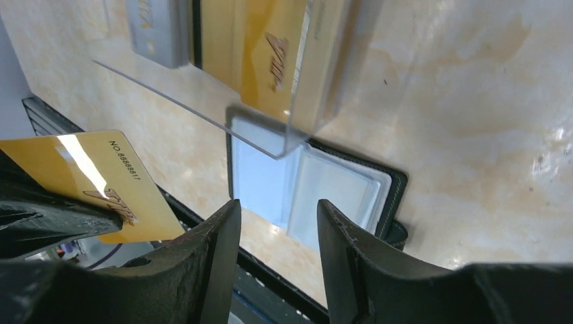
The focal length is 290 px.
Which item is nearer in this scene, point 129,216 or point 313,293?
point 129,216

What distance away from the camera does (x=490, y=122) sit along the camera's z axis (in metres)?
0.152

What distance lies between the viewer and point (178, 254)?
0.078m

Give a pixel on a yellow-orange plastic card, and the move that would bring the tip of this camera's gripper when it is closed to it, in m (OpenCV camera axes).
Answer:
(101, 182), offset (-0.085, -0.012, -0.010)

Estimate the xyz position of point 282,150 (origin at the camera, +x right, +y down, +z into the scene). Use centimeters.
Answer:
(-0.3, -1.0, 23.3)

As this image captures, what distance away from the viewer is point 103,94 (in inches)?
15.33

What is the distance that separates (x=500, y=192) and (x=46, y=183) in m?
0.237

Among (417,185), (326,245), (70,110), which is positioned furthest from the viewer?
(70,110)

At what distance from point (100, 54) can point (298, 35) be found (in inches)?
12.09

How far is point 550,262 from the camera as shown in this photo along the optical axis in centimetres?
16.4

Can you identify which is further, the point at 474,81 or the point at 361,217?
the point at 361,217

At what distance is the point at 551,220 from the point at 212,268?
0.584 ft

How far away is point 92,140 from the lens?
121 millimetres

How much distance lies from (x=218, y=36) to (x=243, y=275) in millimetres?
290

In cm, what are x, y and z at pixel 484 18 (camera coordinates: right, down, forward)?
(9.3, -6.8, 13.6)

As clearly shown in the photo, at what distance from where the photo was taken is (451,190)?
179 mm

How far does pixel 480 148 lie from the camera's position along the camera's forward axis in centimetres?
16.0

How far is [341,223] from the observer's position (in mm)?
108
